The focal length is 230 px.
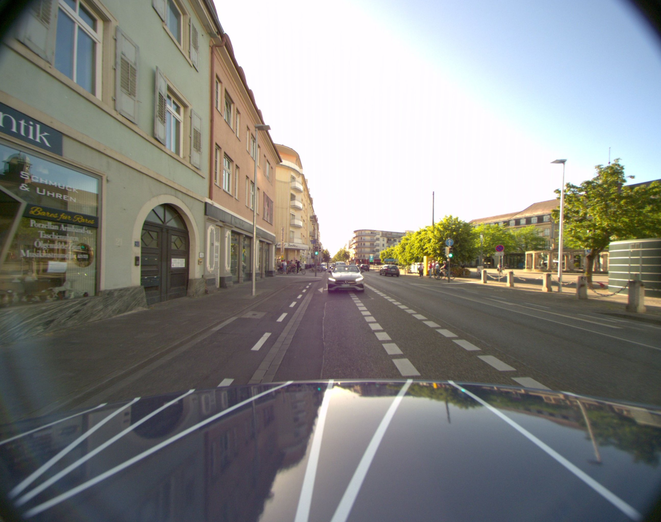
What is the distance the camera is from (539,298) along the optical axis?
11941mm

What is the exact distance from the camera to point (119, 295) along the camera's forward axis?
18.8ft

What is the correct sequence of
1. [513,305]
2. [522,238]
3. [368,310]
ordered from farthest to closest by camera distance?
[522,238] → [513,305] → [368,310]

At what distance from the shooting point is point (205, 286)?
9513mm

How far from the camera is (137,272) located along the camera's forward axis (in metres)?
6.43

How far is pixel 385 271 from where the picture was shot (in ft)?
89.7

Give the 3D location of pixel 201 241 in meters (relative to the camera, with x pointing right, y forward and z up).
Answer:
(-5.29, 9.44, 0.89)

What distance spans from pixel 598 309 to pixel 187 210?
16.0 meters

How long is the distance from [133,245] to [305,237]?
1656 inches

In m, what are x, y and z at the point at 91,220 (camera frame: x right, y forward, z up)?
(-5.37, 5.19, 0.96)

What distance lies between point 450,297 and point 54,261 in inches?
538

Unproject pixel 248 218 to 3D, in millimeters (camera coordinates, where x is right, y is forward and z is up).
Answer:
(-5302, 14817, 2904)

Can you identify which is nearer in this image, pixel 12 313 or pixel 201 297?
pixel 12 313

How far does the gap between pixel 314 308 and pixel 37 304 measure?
21.6 feet

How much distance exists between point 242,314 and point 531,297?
14.5m

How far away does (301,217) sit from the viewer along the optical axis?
40.8 metres

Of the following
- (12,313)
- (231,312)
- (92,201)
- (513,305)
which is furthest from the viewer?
(513,305)

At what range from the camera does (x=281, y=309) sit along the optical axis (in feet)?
26.8

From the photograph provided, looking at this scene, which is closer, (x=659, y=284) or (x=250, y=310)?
(x=250, y=310)

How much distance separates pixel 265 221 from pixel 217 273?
8.46m

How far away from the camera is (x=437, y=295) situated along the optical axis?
11723mm

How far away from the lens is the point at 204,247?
31.2 feet

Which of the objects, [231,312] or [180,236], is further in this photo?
[180,236]
